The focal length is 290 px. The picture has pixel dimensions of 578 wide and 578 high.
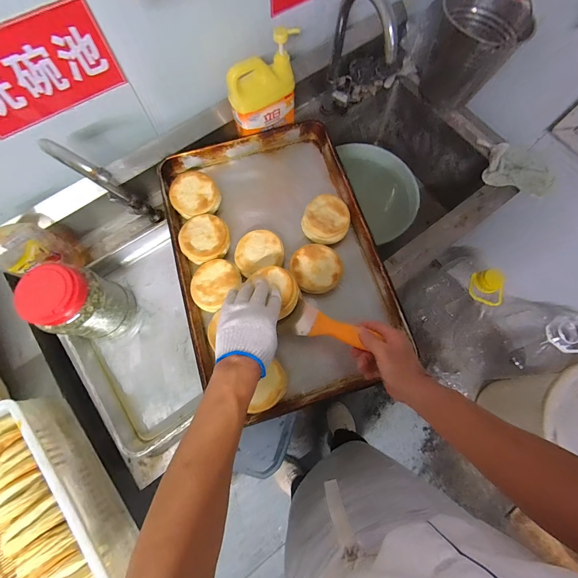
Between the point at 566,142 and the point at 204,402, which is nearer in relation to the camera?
the point at 204,402

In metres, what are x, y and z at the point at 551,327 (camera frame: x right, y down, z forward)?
(0.910, 0.134, 1.007)

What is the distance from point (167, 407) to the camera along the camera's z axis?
0.616m

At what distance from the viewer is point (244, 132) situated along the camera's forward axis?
70.9cm

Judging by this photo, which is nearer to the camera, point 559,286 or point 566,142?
point 566,142

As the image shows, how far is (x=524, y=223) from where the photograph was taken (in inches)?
40.25

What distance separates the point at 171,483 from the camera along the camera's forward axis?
293 mm

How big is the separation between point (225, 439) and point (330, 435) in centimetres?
111.9

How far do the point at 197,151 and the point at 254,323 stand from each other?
49.4 cm

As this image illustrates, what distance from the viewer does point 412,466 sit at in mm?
1304

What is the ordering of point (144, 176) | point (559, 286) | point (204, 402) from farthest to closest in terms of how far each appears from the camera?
point (559, 286)
point (144, 176)
point (204, 402)

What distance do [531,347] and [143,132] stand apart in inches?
62.44

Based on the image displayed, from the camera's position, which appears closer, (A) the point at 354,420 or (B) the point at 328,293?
(B) the point at 328,293

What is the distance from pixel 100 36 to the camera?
518mm

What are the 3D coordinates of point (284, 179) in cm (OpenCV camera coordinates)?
(-1.0, -27.1, 71.9)

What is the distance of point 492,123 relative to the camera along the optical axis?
1.034m

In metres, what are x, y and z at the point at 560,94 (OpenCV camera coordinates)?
(0.732, -0.524, 0.784)

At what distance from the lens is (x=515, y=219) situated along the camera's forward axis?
1.036m

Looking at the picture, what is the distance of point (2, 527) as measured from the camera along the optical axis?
450 mm

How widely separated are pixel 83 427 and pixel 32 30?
70.0 centimetres

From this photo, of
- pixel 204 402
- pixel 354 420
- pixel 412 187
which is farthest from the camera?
pixel 354 420

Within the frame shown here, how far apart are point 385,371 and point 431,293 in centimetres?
120.8

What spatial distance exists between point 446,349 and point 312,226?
1.223 meters
